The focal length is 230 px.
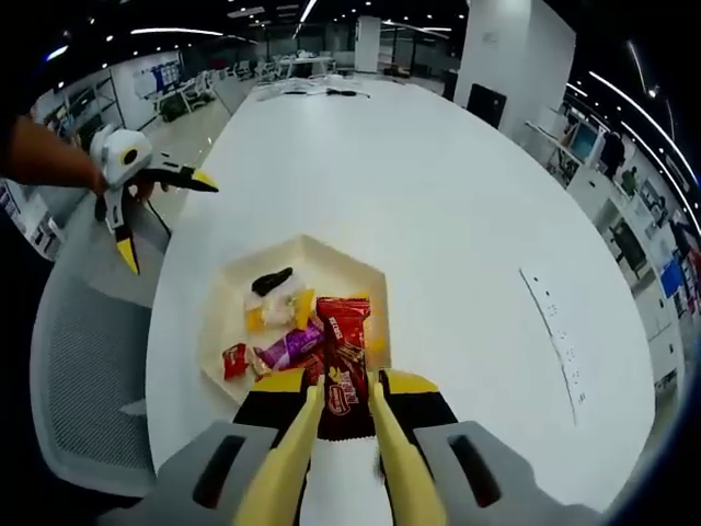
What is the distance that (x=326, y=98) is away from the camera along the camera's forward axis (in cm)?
82.3

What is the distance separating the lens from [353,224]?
348 mm

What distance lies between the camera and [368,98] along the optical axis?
84.6cm

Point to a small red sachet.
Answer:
(233,359)

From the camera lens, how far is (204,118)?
3094 mm

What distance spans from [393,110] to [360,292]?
0.821 metres

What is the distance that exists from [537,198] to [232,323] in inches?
29.33

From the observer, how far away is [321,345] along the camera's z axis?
0.225 meters

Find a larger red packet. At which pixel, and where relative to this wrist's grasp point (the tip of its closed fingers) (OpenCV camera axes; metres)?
(344, 319), offset (-0.013, -0.021, 0.023)

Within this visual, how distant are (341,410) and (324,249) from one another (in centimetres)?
19.9

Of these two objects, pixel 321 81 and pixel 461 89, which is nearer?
pixel 321 81

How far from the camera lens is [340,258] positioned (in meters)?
0.274

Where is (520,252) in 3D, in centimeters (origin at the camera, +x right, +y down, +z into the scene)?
(32.0, -2.9, 33.7)

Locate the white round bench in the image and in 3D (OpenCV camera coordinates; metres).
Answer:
[439, 219], at (0.159, -0.083, 0.366)

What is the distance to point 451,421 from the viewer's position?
5.8 centimetres

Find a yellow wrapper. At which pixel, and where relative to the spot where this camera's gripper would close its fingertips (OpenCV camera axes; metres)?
(279, 310), offset (-0.081, -0.011, 0.105)

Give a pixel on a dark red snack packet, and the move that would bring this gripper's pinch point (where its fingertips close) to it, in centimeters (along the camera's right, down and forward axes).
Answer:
(343, 397), offset (-1.3, 1.6, -1.3)

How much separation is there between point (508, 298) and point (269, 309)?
0.326m

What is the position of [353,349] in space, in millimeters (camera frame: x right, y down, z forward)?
(4, 51, 139)

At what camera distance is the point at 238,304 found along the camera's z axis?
25.5 cm

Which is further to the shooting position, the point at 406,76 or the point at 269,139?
the point at 406,76

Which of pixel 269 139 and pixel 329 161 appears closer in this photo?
pixel 329 161

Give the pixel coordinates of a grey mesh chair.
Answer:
(88,362)
